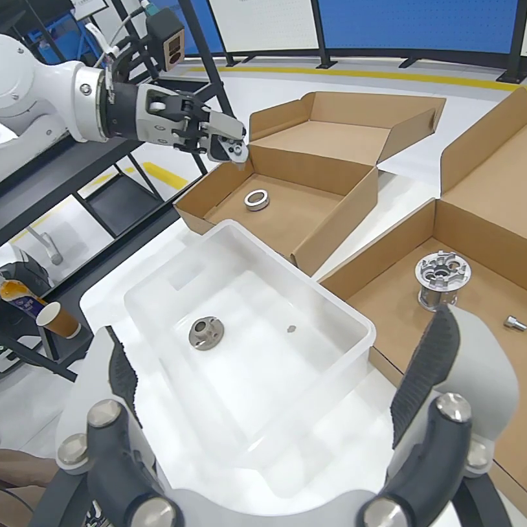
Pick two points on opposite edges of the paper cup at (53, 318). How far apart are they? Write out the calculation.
Physical size ≈ 11.3 cm
Opposite edges: (43, 309), (72, 337)
Apparent size = √((72 − 43)² + (337 − 309)²) = 40 px
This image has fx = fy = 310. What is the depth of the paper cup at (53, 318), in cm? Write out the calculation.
Distance = focal length × physical size ÷ apparent size = 310 × 11.3 ÷ 40 = 87.6 cm
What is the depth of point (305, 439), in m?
0.343
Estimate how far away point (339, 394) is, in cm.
34.4
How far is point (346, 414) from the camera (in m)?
0.348
